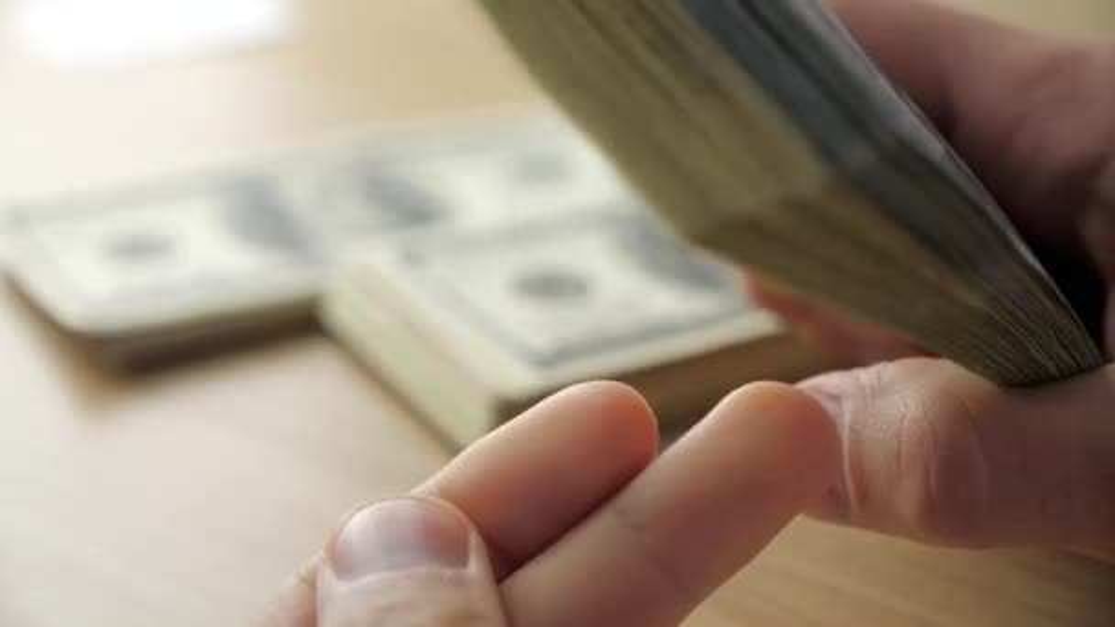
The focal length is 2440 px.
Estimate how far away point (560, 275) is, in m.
0.527
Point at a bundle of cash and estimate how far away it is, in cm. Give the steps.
Pixel: (556, 318)
Endpoints: (321, 310), (827, 362)
Span in the image = sqrt((827 - 321)^2 + (362 - 310)^2) = 509 px
Real span ≈ 10.5 cm
Depth = focal length * real span / span in the image = 2440 * 10.5 / 509 = 50.3 cm
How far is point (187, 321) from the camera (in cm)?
51.4
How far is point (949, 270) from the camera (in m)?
0.334
